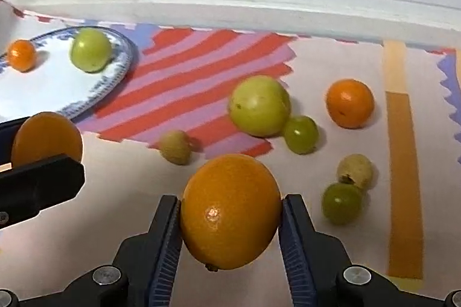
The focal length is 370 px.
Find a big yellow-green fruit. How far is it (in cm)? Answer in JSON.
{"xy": [260, 105], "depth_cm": 28.6}
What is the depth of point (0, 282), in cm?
21.0
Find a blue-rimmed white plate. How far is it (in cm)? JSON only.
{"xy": [26, 97], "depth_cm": 38.2}
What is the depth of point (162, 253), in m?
0.09
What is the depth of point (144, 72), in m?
0.40
